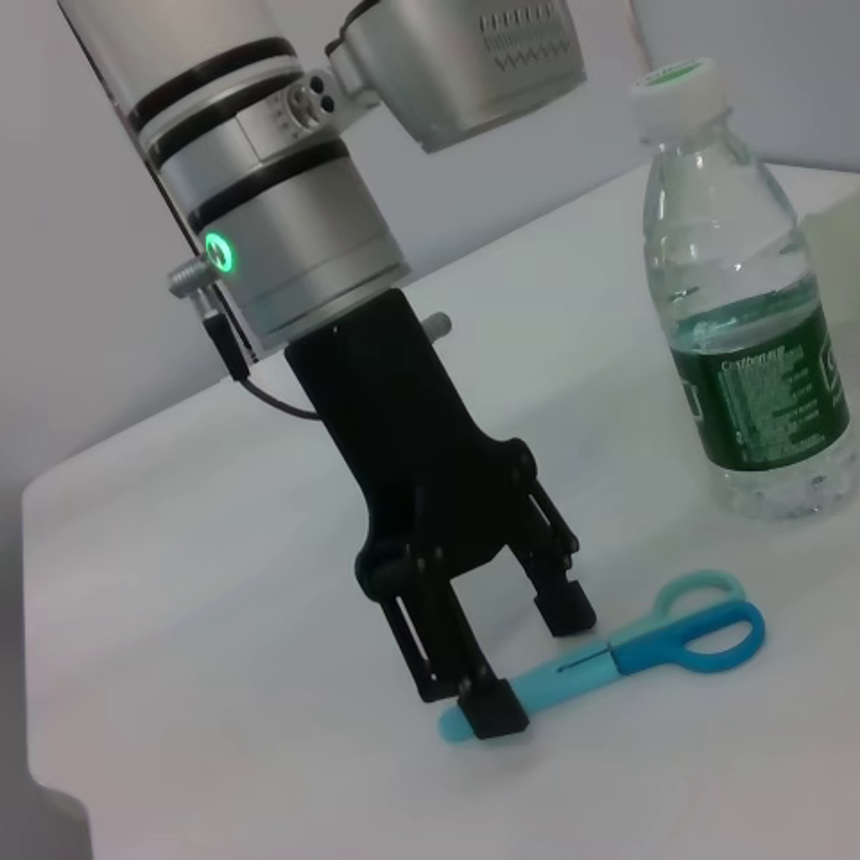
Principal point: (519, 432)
Estimate the offset from the camera to the scissors in centimetres, expressed along x right, y down, z forward. (5.0, 7.5, 39.4)
Give the bottle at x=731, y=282's coordinates in the camera frame, in centimetres, with axes x right, y down, z forward. (7.6, -5.4, 39.0)
